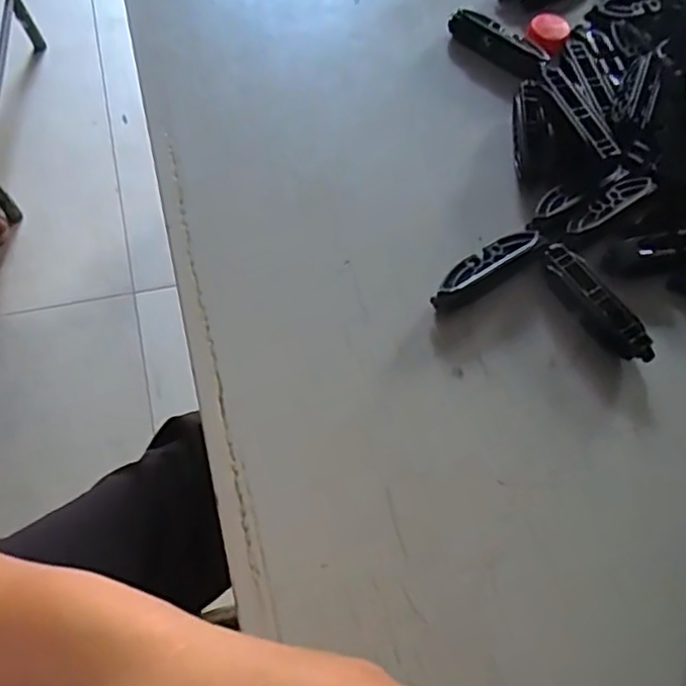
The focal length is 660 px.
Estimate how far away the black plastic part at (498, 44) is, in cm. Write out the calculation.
Edge pixels: (451, 16), (541, 69)
True size ~ 7.2 cm
Size in pixels = sqrt((541 - 451)**2 + (69 - 16)**2) = 104 px
Distance = focal length * true size / size in pixels = 660 * 7.2 / 104 = 45.7 cm
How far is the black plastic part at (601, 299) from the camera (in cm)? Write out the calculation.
Edge pixels: (544, 251), (649, 362)
True size ~ 8.4 cm
Size in pixels = sqrt((649 - 544)**2 + (362 - 251)**2) = 153 px
Distance = focal length * true size / size in pixels = 660 * 8.4 / 153 = 36.2 cm
